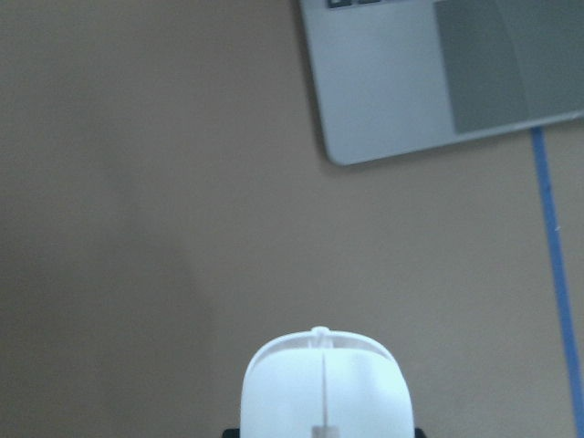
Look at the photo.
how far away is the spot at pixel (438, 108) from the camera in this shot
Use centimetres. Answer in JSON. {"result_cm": 28.4}
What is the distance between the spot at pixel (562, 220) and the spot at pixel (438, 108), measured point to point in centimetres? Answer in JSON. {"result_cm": 12.7}
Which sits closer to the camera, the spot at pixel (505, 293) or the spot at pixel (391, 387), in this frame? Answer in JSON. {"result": "spot at pixel (391, 387)"}
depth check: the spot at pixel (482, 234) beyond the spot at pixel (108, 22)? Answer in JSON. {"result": true}
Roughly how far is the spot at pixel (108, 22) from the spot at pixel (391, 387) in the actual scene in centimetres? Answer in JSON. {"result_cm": 25.7}
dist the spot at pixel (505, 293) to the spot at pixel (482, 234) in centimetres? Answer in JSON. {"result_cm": 4.6}
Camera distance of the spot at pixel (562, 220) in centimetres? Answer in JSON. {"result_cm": 30.7}
